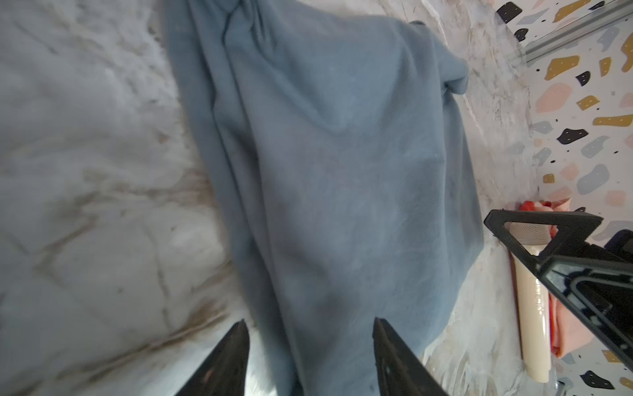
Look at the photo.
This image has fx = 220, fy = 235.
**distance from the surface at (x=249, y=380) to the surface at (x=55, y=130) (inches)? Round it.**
roughly 5 inches

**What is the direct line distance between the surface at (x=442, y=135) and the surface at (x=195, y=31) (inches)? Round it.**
roughly 6 inches

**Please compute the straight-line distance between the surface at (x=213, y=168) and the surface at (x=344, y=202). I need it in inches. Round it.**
roughly 3 inches

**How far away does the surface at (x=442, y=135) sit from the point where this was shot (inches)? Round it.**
roughly 6 inches

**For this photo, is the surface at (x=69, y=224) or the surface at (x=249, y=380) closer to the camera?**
the surface at (x=69, y=224)

